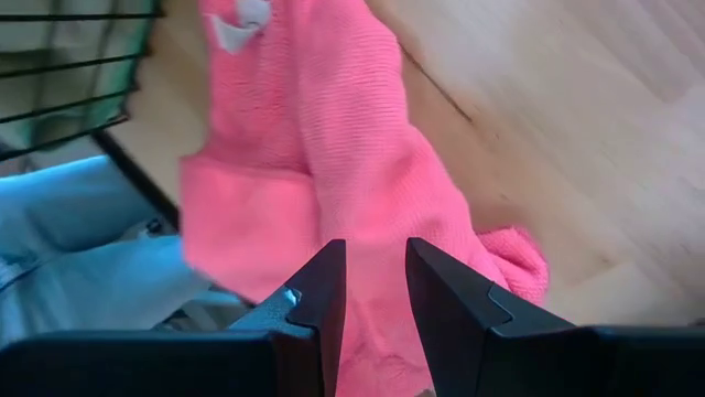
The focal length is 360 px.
Relative to the camera, pixel column 359, row 304 sits at a depth of 16.4 centimeters.
The z-distance from the camera to pixel column 272, row 261 is 18.2 centimeters.
Seen from the camera, pixel column 117, row 89 lies at a depth of 22.2 centimeters.
Seen from the camera, pixel column 497, row 149 lies at a depth of 15.4 centimeters.
Pixel column 658, row 233 is at a depth of 14.1 centimeters.
From where the picture was taken, pixel column 613, row 216 is about 14.5 centimeters away.
